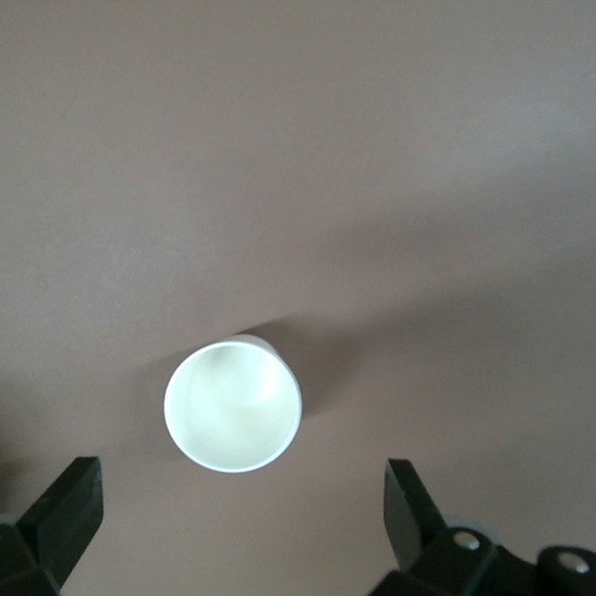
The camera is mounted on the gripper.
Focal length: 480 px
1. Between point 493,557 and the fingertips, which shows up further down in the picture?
point 493,557
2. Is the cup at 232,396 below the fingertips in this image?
no
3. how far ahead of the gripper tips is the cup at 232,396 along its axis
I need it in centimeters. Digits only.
18.5
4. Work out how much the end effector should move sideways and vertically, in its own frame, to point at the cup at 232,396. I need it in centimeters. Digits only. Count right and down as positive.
[-2.0, 2.2]
